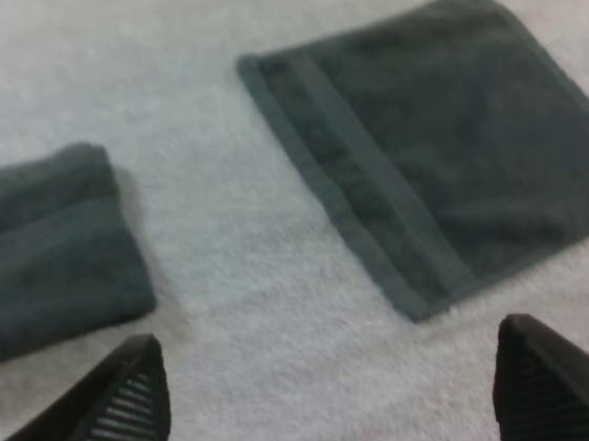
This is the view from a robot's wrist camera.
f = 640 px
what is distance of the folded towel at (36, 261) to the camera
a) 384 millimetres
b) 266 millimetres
a
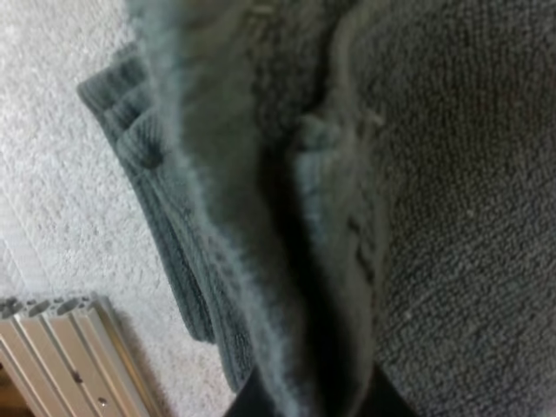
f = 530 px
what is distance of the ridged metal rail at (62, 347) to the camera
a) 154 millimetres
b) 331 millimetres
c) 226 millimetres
c
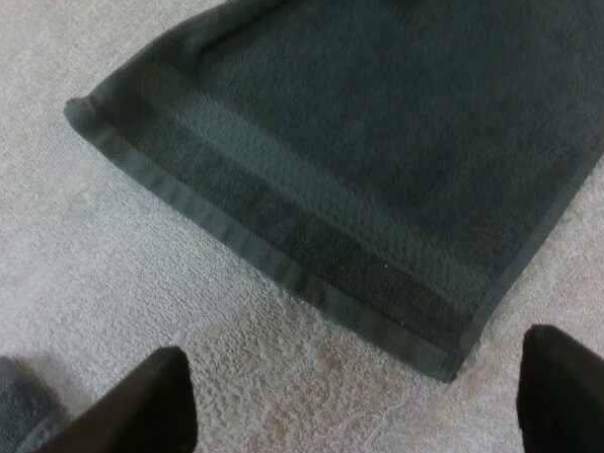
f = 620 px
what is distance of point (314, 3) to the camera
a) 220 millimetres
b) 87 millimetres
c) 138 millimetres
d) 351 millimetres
d
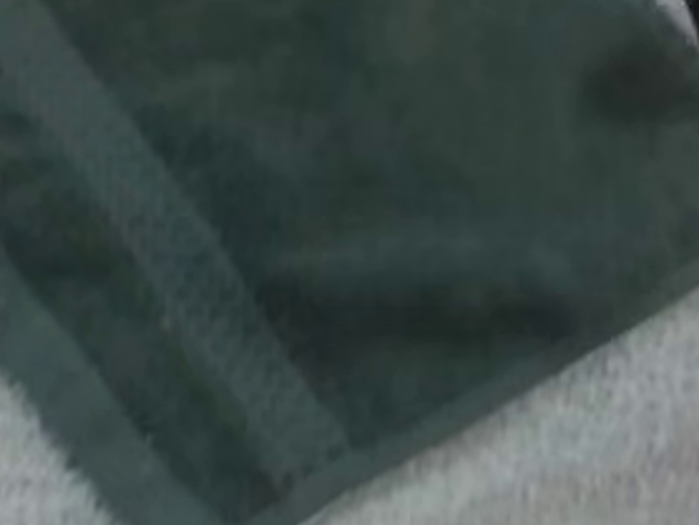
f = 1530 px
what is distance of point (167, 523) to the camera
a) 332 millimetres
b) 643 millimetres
a
